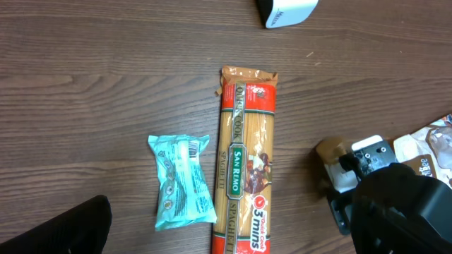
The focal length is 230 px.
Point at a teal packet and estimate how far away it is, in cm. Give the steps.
Pixel: (186, 204)
Endpoints: (178, 135), (186, 225)
Apparent span = √((186 − 178)² + (225 − 135)²) = 90 px
Physical span ≈ 12.3 cm
Depth = focal length × physical span ÷ apparent span = 230 × 12.3 ÷ 90 = 31.4 cm
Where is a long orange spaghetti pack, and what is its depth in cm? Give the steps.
Pixel: (248, 84)
Endpoints: (217, 159), (271, 162)
Apparent span = √((271 − 217)² + (162 − 159)²) = 54 px
Physical span ≈ 7.9 cm
Depth = focal length × physical span ÷ apparent span = 230 × 7.9 ÷ 54 = 33.6 cm
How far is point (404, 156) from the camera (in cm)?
41.1
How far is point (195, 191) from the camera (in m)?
0.311
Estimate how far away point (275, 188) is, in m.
0.375
